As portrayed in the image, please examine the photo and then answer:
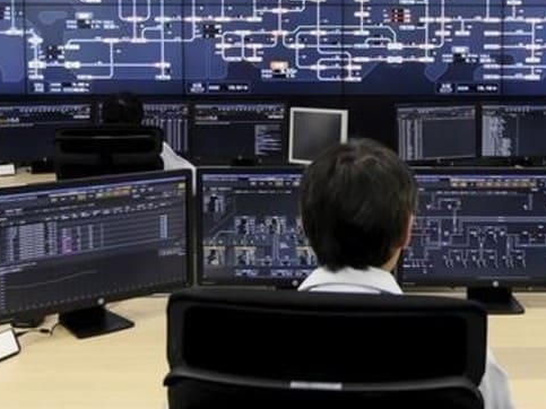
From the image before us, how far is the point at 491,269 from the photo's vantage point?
9.57ft

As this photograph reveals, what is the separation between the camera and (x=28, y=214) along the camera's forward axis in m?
2.64

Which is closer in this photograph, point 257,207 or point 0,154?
point 257,207

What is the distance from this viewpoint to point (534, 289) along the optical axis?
2936 mm

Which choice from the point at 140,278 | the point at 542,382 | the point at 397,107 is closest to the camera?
the point at 542,382

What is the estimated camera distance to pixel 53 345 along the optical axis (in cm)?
267

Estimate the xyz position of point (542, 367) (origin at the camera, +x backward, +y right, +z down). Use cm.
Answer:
(-246, 64, 39)

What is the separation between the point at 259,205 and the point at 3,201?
2.34 ft

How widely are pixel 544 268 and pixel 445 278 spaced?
28cm

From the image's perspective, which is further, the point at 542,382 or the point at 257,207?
the point at 257,207

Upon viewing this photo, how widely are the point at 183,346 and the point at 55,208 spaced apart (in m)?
1.21

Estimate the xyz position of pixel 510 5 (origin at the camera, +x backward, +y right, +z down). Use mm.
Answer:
(-6347, 1458, -1226)

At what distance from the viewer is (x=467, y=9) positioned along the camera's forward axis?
6.35 m

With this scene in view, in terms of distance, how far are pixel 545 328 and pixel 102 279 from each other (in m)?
1.19

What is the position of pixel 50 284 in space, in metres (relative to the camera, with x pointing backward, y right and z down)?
(-2.69, -0.57, 0.20)

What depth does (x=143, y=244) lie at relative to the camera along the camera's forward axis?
9.32 feet

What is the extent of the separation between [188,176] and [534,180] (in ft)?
3.15

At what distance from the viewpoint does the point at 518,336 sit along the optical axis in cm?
273

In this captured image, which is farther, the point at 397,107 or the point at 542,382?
the point at 397,107

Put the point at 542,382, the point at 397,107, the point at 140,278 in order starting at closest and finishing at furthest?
1. the point at 542,382
2. the point at 140,278
3. the point at 397,107

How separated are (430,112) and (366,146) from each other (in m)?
4.09

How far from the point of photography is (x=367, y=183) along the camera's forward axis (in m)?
1.76

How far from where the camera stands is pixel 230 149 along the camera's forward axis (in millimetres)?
6103
